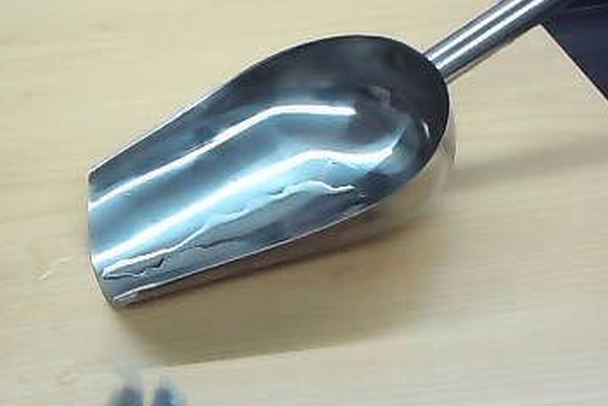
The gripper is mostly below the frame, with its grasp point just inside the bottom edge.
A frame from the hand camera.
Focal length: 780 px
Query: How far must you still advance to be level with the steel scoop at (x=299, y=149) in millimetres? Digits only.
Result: 233
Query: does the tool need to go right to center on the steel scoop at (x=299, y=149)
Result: Yes
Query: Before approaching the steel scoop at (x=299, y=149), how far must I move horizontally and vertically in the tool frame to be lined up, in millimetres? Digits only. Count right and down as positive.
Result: (40, 127)
